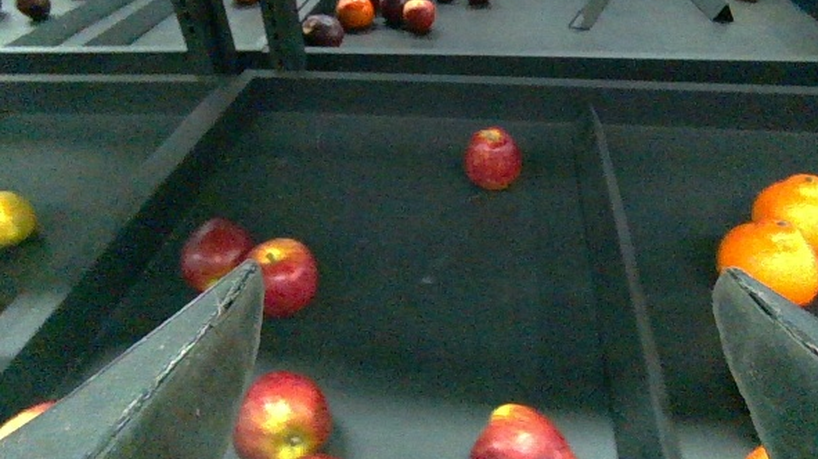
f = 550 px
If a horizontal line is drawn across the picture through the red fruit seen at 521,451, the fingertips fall above it.
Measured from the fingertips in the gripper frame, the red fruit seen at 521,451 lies 2.0 in right, 12.8 in down and 6.7 in forward.
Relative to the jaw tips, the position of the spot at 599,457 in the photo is lower.
